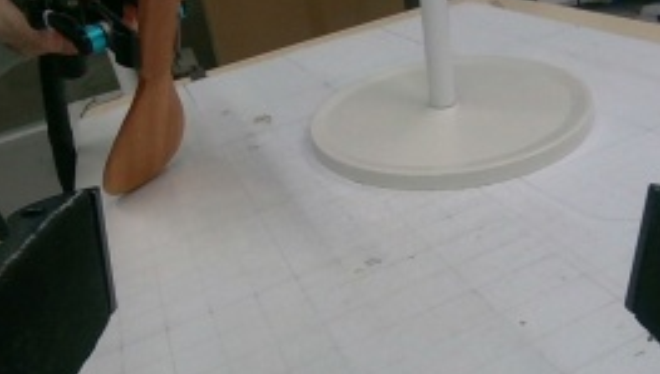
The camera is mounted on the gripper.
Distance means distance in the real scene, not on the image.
**Question:** need distance point (x=214, y=176) to point (x=191, y=104)
**Answer:** Approximately 19 cm

**Question:** Of point (x=134, y=367) and point (x=585, y=53), which sits deeper in the scene?
**Answer:** Point (x=585, y=53)

**Question:** What is the range offset of point (x=473, y=144) behind point (x=410, y=292)?
**Answer:** Approximately 9 cm

**Question:** How long would a straight line from point (x=585, y=53) to point (x=442, y=64) be?
**Answer:** Approximately 17 cm

